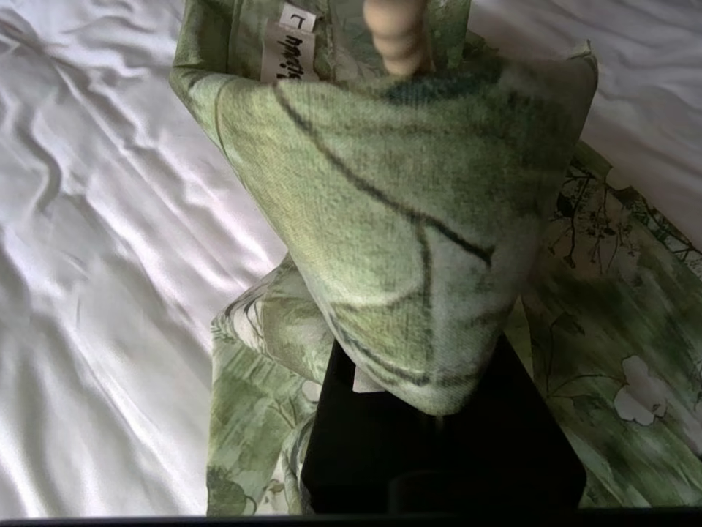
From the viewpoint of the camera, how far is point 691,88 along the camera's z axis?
42.3cm

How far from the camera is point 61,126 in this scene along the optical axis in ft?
1.18

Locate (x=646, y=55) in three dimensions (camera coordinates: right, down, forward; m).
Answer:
(0.275, -0.194, 0.432)

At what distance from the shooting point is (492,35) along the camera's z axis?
0.42 m

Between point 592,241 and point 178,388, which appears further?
point 592,241

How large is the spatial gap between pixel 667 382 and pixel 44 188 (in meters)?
0.47

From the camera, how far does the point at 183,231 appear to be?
34.1cm

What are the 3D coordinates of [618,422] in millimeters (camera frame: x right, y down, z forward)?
(182, 109, 314)

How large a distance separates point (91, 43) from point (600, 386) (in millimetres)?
478

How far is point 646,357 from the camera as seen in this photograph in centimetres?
33.1

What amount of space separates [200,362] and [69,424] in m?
0.08

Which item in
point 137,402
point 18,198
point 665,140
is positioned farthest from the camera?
point 665,140

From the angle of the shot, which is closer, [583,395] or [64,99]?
[583,395]

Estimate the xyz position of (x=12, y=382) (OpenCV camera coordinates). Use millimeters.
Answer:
(-210, 74, 292)

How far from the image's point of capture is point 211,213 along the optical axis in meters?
0.35

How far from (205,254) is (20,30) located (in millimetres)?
256

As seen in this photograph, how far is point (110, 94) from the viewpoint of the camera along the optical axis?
37.7 centimetres

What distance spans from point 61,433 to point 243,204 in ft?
0.61

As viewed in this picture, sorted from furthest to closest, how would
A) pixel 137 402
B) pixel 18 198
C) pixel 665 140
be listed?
pixel 665 140 > pixel 18 198 > pixel 137 402

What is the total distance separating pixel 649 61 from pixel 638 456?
1.150ft

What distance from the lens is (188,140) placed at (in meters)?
0.37

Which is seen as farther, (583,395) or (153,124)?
(153,124)

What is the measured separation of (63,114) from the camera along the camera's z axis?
1.195ft
